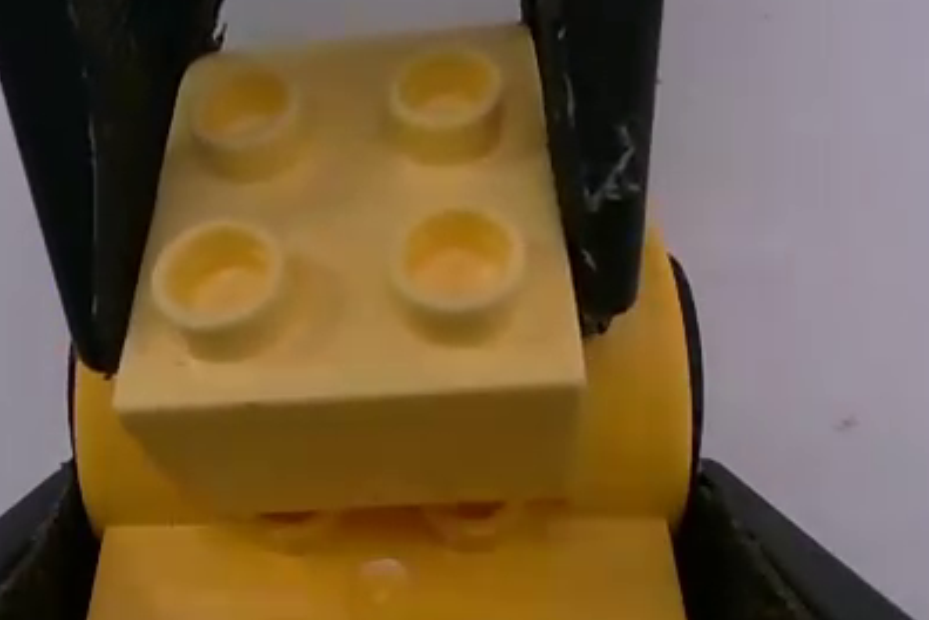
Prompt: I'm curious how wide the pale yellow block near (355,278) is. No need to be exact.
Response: 31 mm.

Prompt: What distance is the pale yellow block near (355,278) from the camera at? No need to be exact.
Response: 67 mm.

